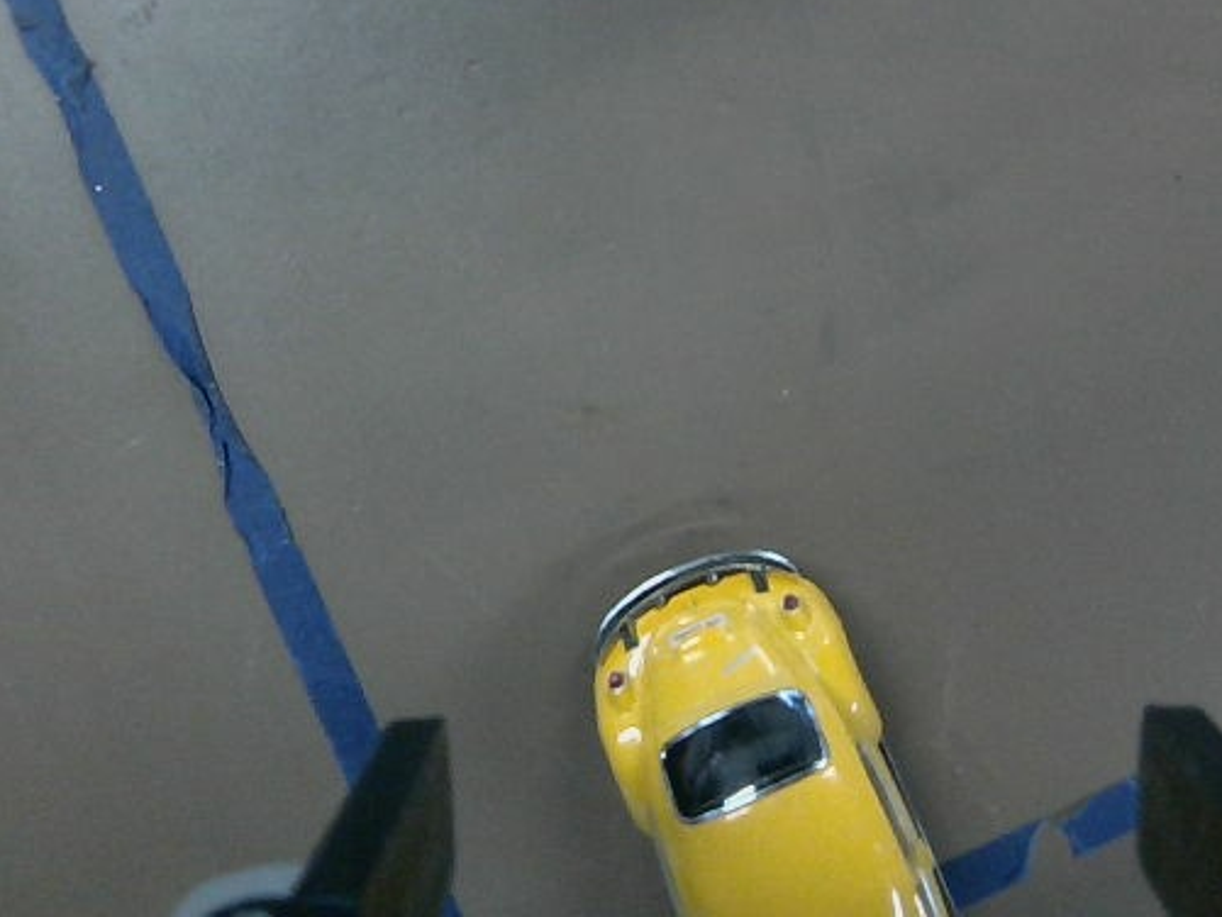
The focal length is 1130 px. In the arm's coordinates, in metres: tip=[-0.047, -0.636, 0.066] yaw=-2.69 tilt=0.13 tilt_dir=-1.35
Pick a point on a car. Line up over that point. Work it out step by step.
Car: pixel (737, 720)
Where the gripper would land: (769, 683)
Error right in the image ≈ -0.006 m
Error up in the image ≈ -0.006 m
Image right, in the arm's axes = (cos(yaw), sin(yaw)) = (cos(-2.69), sin(-2.69)) = (-0.900, -0.436)
Image up, in the arm's axes = (-sin(yaw), cos(yaw)) = (0.436, -0.900)
Move = error right × image right + error up × image up = -0.006 × (-0.900, -0.436) + (-0.006) × (0.436, -0.900) = (0.003, 0.008) m
Target = tip + move = (-0.047, -0.636) + (0.003, 0.008) = (-0.044, -0.628) m
Length of the move = √(0.003² + 0.008²) = 0.009 m
Lined up already (within 0.02 m)? 0.009 < 0.02, so yes
